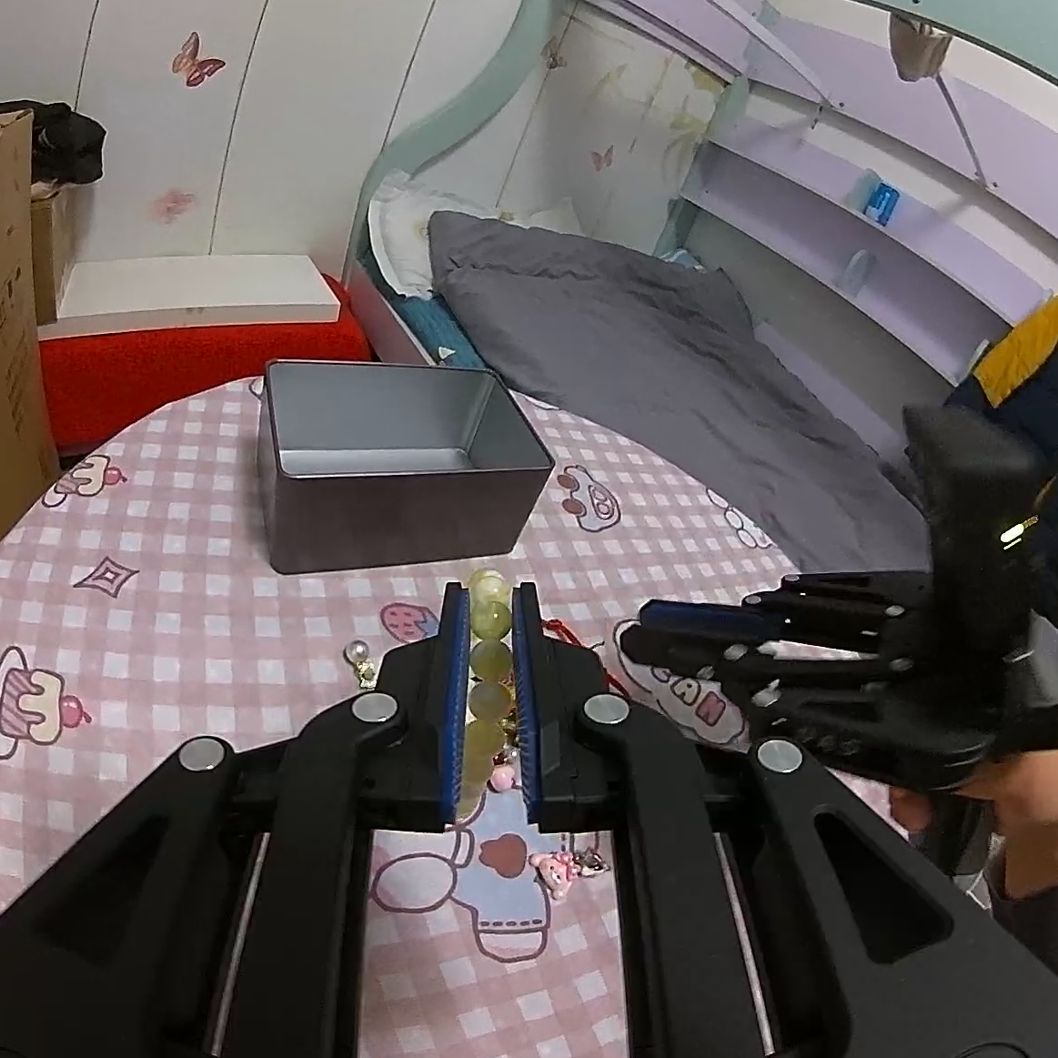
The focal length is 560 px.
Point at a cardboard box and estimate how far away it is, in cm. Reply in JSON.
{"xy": [55, 200], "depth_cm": 71.4}
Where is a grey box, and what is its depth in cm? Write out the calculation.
Pixel: (352, 447)
Edge pixels: (398, 365), (414, 562)
Span in the image = √((414 − 398)² + (562 − 365)²) = 198 px
True span ≈ 11.5 cm
Distance = focal length × true span / span in the image = 560 × 11.5 / 198 = 32.5 cm
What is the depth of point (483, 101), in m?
1.267
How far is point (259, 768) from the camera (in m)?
0.068
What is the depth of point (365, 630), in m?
0.258
